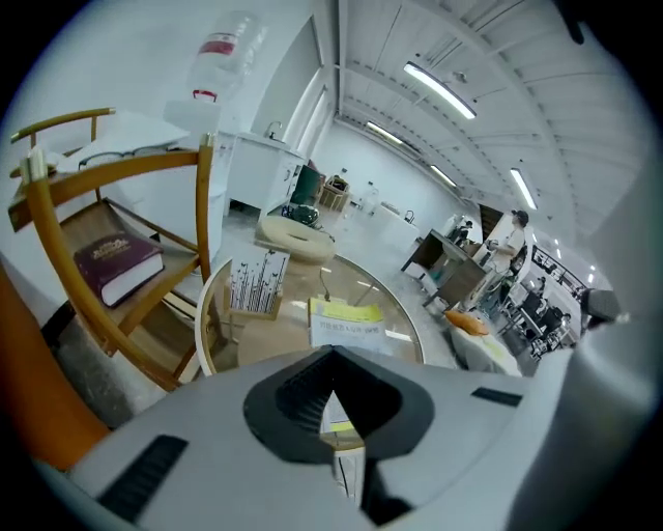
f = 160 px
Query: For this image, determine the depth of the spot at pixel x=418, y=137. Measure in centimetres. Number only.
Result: 367
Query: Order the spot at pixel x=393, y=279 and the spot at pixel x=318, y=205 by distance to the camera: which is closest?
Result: spot at pixel x=393, y=279
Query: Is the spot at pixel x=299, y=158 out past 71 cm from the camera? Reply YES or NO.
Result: YES.
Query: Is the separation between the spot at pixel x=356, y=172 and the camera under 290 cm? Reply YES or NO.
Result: NO.
